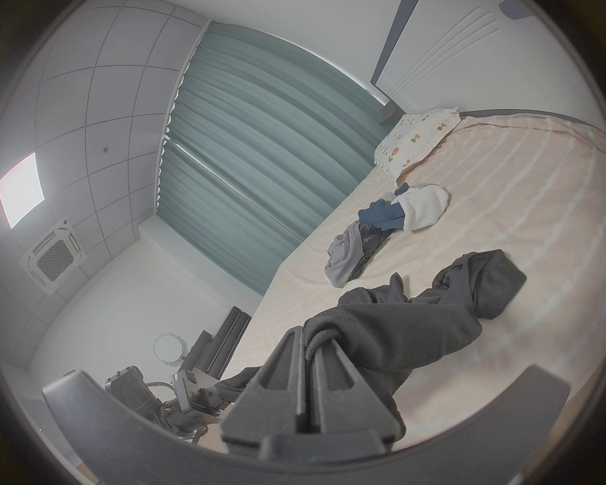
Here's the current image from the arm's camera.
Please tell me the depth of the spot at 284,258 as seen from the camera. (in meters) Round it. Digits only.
2.36
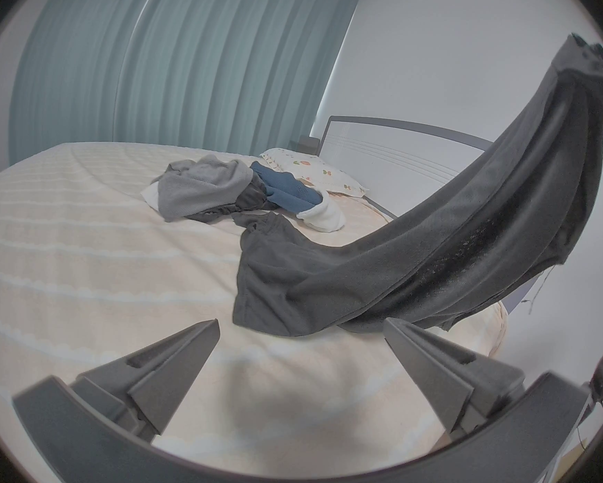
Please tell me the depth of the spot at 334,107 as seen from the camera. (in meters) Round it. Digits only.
1.19
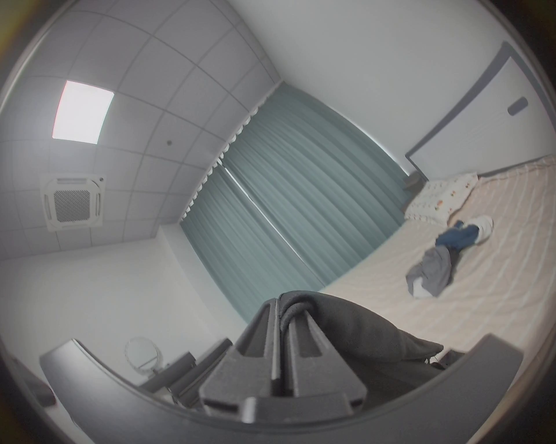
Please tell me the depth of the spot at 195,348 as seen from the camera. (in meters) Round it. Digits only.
1.73
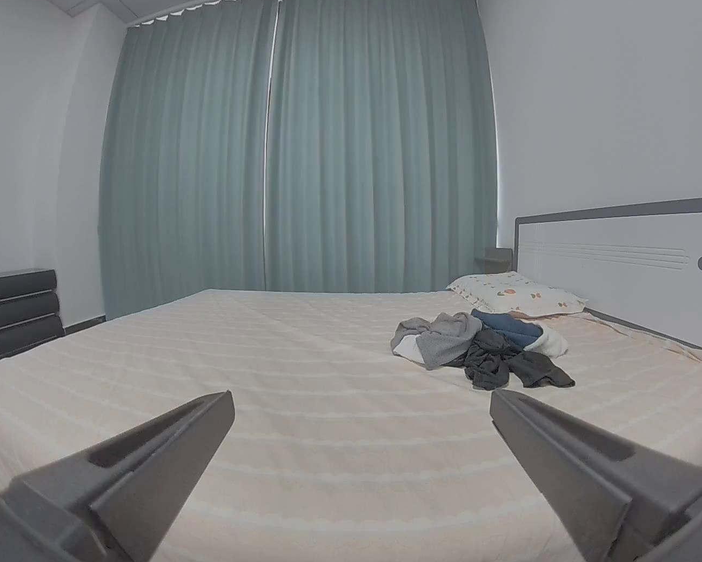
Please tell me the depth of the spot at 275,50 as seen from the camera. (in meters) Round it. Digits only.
1.72
